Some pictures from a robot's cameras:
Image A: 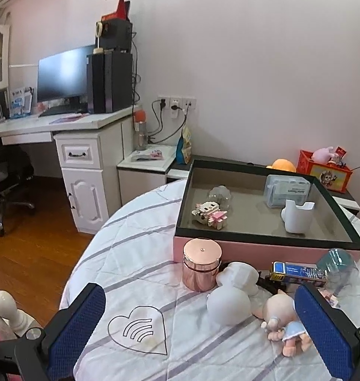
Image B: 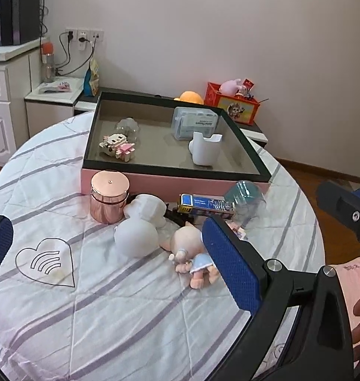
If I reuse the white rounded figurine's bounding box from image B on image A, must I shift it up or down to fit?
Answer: down
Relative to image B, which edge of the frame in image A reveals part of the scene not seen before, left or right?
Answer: left
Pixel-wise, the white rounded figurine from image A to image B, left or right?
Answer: left
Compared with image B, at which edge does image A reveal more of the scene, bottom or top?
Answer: top
